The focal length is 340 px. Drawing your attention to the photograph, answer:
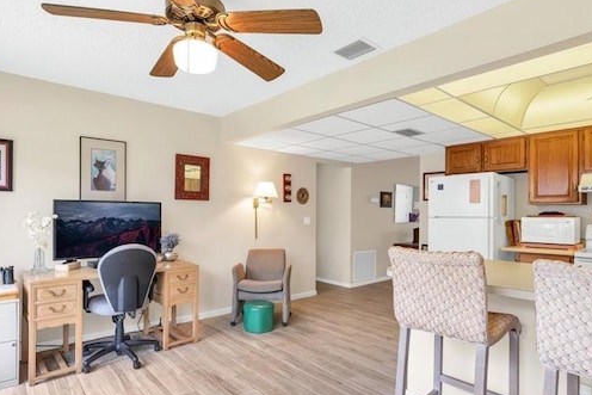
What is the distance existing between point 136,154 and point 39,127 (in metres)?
0.88

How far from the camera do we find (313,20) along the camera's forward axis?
5.45 feet

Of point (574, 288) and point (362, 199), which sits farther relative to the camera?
point (362, 199)

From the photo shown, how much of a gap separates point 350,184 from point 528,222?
2793mm

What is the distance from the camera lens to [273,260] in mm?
4446

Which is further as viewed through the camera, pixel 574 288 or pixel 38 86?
pixel 38 86

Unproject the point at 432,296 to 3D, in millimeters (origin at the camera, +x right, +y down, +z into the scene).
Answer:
(647, 473, 1580)

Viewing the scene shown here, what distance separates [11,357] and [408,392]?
2948mm

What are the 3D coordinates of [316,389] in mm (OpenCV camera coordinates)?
(157, 1463, 2478)

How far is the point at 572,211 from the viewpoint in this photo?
3.99 m

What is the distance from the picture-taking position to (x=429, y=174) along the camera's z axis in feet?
17.9

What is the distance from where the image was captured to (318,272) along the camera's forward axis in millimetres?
6656

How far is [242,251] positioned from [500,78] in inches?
137

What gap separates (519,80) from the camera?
3.03 m

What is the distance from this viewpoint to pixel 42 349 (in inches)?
121

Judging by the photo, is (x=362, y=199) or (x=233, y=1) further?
(x=362, y=199)

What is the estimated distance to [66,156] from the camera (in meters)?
3.31

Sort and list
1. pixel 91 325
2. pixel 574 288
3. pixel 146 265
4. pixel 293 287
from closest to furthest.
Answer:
1. pixel 574 288
2. pixel 146 265
3. pixel 91 325
4. pixel 293 287

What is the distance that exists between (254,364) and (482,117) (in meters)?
3.34

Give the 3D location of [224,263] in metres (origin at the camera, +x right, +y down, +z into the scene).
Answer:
(-0.95, 0.89, 4.44)

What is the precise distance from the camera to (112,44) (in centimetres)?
252

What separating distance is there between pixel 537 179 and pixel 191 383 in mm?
4332

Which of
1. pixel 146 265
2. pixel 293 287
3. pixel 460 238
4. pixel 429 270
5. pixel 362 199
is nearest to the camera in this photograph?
pixel 429 270
